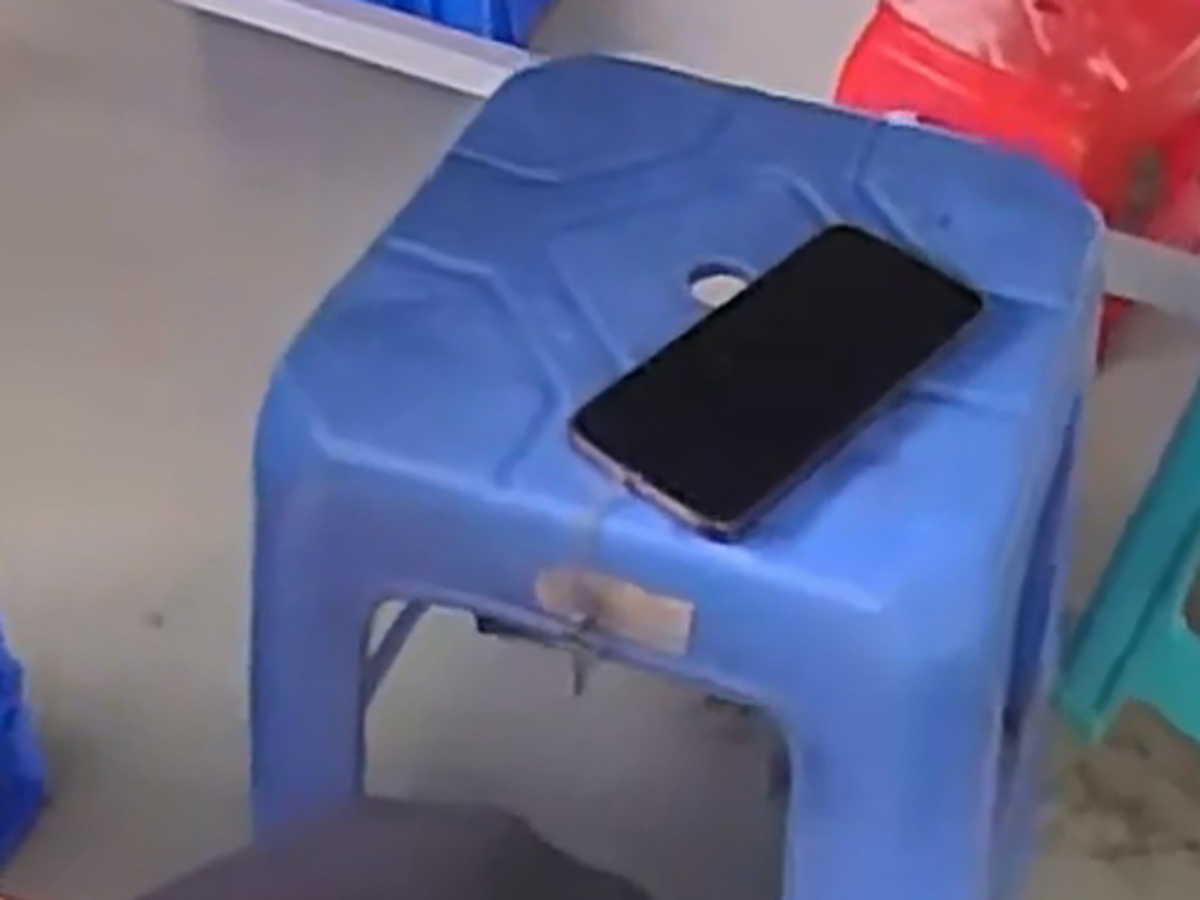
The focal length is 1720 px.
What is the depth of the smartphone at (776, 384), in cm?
62.2
